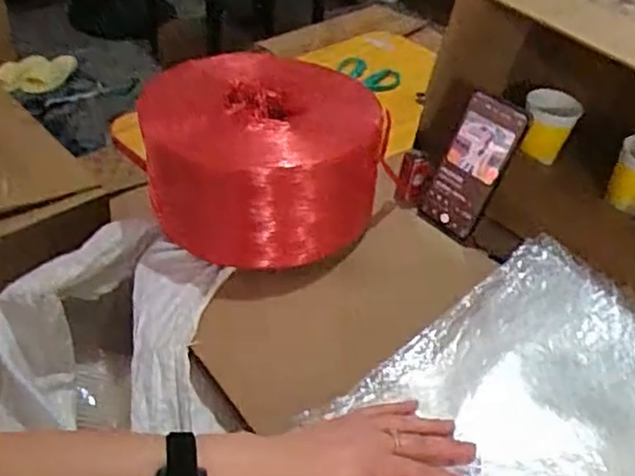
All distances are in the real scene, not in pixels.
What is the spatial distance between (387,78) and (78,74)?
1.42 m

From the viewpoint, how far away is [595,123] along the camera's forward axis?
850 mm

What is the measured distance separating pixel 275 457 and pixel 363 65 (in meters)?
0.73

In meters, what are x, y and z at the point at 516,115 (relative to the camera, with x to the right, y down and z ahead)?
(0.209, -0.128, 0.699)

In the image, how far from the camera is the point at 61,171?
3.474 ft

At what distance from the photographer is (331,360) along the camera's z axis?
0.68 metres

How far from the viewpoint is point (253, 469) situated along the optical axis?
1.650 ft

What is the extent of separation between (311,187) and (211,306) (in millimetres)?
155

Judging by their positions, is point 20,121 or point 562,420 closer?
point 562,420

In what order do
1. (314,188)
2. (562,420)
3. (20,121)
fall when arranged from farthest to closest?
(20,121) > (314,188) > (562,420)

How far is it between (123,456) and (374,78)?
0.73 meters

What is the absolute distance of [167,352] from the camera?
0.59 meters

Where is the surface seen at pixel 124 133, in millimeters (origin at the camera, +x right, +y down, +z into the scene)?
(-257, -139, 886)

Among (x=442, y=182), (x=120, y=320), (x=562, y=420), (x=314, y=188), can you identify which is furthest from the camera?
(x=120, y=320)

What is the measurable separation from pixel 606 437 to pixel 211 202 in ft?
1.38

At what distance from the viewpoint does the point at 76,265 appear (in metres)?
0.73

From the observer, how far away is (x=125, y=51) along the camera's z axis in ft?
7.11

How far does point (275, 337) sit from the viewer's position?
2.208ft

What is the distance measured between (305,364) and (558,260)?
0.28 metres

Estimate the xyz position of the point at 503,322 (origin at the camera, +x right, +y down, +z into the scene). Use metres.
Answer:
(0.180, 0.082, 0.643)

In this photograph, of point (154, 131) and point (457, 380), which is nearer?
point (457, 380)

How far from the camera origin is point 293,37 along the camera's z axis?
1.53 meters

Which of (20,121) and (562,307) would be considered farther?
(20,121)
